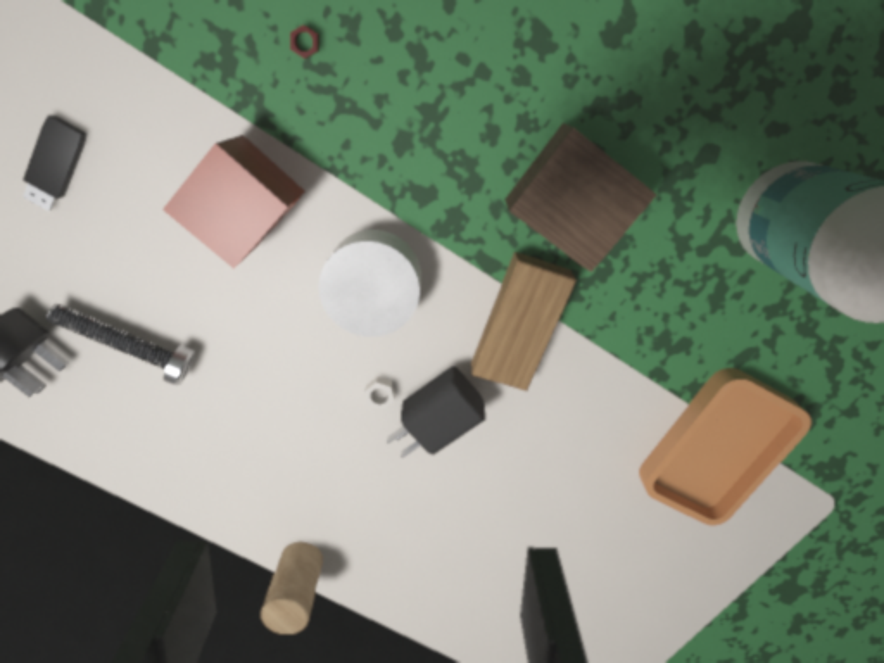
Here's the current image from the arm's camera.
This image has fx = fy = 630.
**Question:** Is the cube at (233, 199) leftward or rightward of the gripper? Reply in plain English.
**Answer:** To line up with the cube at (233, 199), the gripper must shift left.

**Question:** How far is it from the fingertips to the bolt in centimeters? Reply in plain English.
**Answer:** Straight-line range from the fingertips to the bolt: 27.1 centimeters.

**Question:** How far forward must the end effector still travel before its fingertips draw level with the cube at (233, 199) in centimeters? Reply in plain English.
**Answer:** To be level with the cube at (233, 199), the gripper must still advance 18.9 centimeters.

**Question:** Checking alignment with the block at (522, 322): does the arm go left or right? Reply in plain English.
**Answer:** The block at (522, 322) is positioned to the gripper's right.

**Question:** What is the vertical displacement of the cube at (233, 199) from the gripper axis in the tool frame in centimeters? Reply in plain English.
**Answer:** In the end effector frame, the vertical misalignment between the approach axis and the cube at (233, 199) is 5.1 centimeters up.

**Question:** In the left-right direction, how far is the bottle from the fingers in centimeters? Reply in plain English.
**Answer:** To be in line with the bottle, the fingertips should slide 17.8 centimeters to the right.

